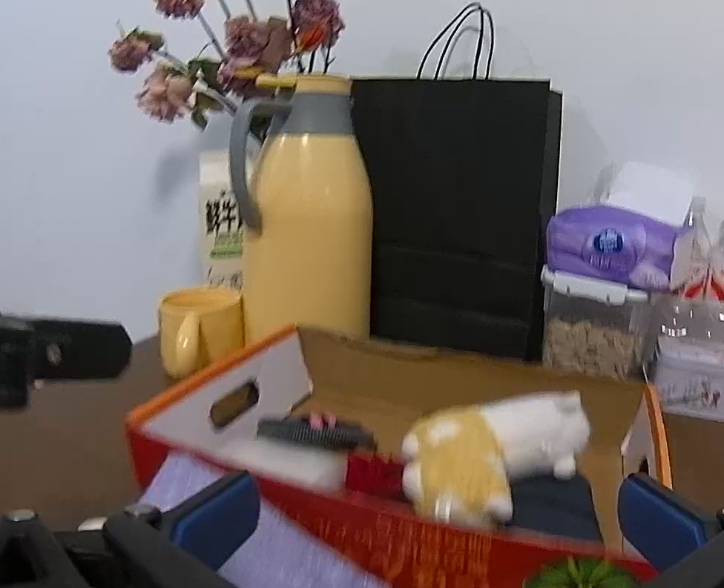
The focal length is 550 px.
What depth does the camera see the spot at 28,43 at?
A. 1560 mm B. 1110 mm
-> B
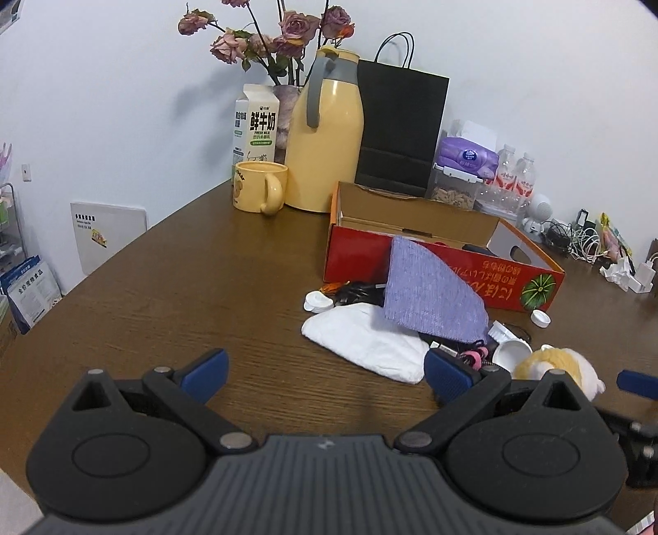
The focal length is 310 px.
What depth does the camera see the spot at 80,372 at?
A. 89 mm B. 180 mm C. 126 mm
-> B
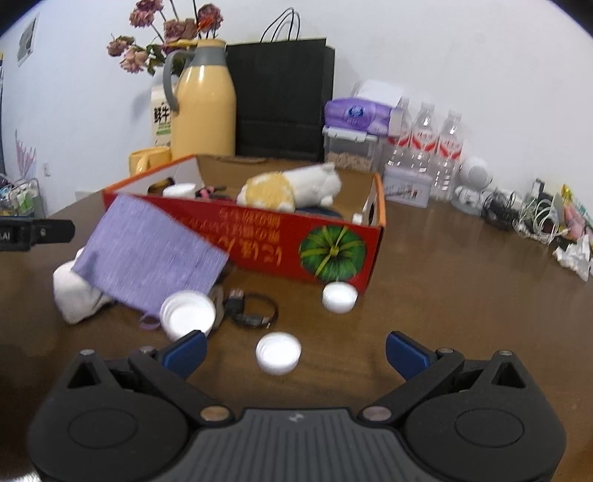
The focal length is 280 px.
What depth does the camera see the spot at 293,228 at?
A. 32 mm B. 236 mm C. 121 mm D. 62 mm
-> B
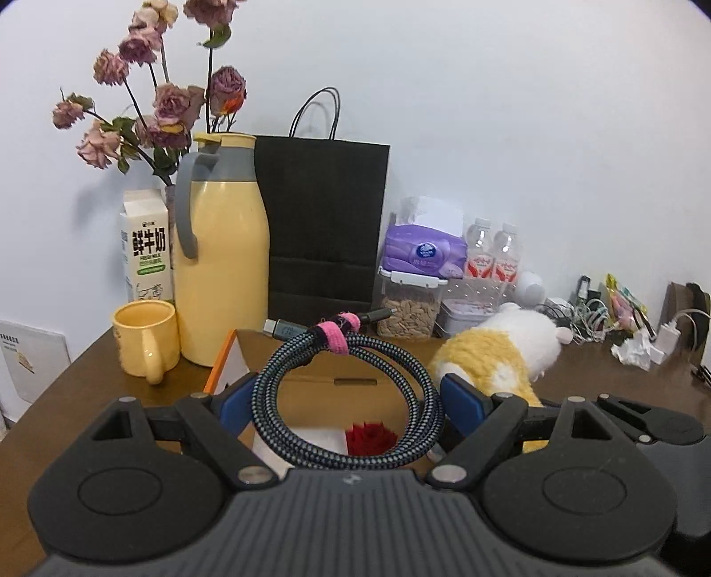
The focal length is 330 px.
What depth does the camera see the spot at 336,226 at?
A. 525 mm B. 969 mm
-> A
